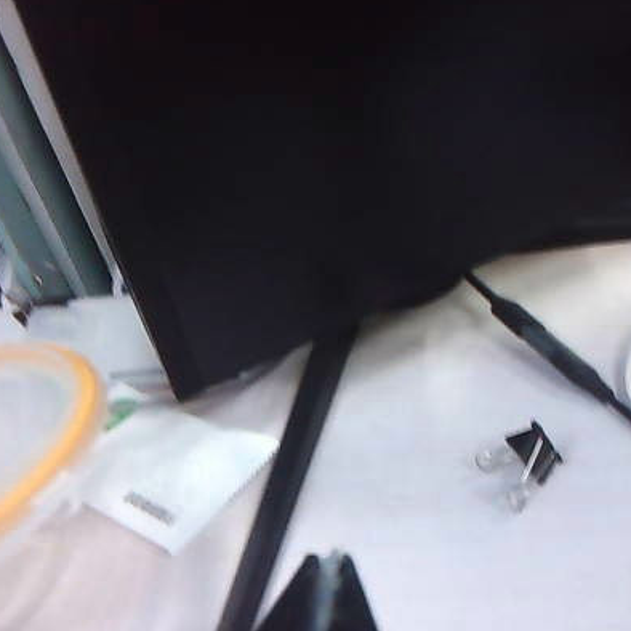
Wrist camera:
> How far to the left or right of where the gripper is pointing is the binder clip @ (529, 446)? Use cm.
Roughly 6.1 centimeters to the right.
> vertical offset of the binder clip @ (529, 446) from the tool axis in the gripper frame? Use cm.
The gripper should go 13.0 centimeters down.
